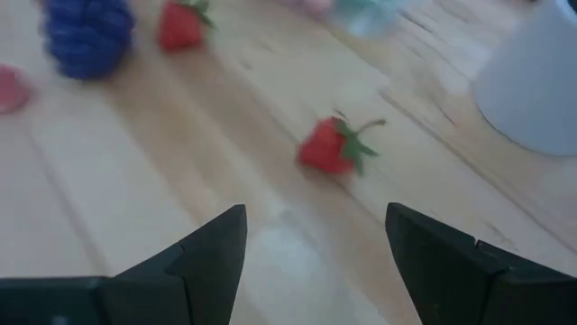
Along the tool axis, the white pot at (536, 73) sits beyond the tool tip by nine centimetres.
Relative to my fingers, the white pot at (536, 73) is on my right.
